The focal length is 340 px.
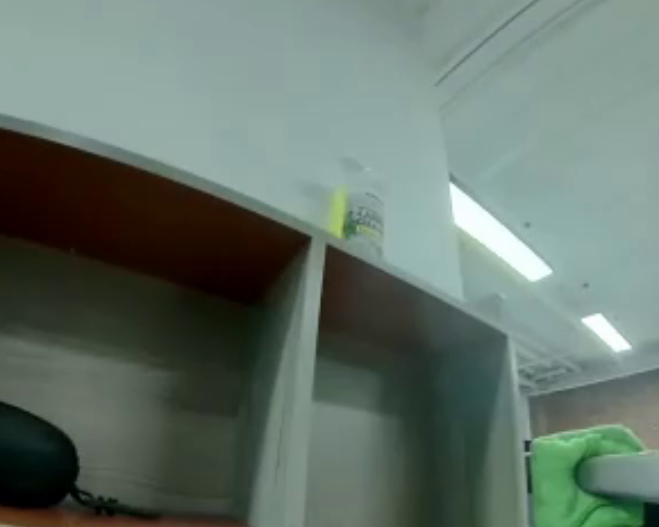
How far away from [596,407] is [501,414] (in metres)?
5.289

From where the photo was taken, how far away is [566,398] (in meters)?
4.188

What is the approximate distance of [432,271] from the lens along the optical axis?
56.1cm

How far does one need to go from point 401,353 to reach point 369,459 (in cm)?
14.6

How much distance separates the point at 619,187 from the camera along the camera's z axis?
6.397ft

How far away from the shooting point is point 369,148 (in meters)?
0.627

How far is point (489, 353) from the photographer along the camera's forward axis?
36.9 centimetres

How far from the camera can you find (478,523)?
27.5 cm

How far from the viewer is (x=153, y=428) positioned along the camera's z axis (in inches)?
9.61

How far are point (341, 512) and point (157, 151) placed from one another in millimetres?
446

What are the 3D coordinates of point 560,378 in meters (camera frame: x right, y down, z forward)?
(3.561, 1.563, 4.389)

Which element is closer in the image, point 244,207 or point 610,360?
point 244,207

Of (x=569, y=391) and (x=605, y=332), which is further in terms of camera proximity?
(x=569, y=391)

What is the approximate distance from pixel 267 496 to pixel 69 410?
175 mm

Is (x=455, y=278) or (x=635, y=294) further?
(x=635, y=294)

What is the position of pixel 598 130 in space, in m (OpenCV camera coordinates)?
(1.483, -0.874, 1.704)

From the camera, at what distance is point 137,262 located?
11.66 inches

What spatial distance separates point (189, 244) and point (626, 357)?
5.672m

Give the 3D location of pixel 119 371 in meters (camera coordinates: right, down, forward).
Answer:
(-0.177, 0.079, 0.255)

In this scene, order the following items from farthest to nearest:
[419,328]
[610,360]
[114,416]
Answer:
[610,360] > [419,328] > [114,416]

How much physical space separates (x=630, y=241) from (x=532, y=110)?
1551 millimetres

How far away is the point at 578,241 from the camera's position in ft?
7.920

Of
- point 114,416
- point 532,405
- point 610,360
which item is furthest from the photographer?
point 532,405
